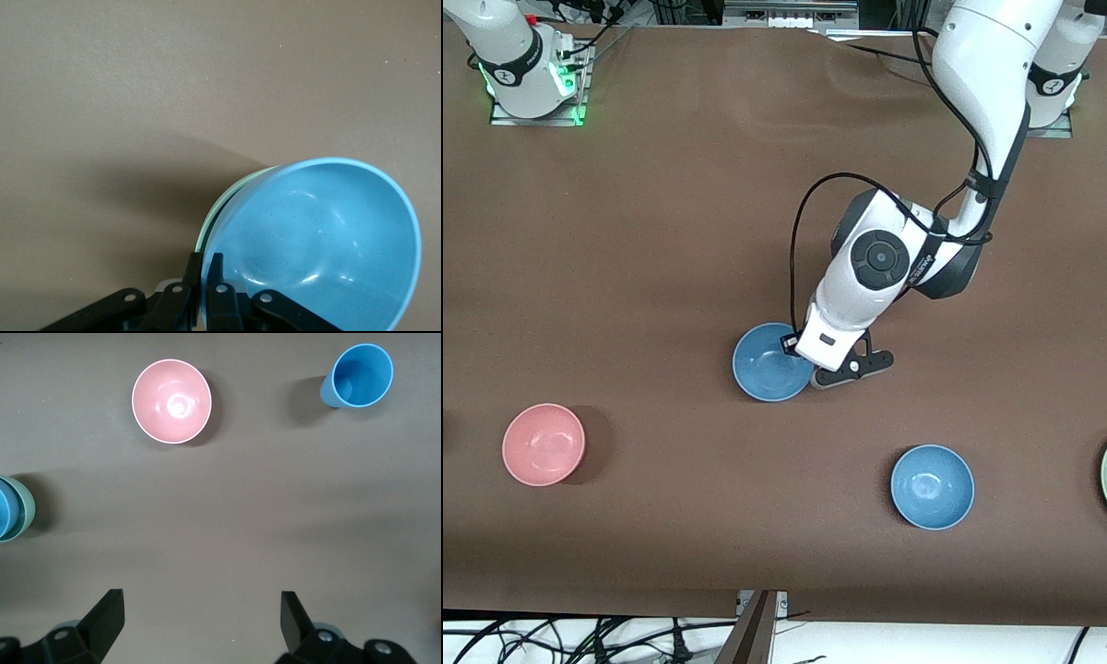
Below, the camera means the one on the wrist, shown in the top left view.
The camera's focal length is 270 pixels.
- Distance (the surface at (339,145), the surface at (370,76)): 7 cm
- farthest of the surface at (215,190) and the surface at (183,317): The surface at (215,190)
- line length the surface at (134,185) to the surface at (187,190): 4 cm
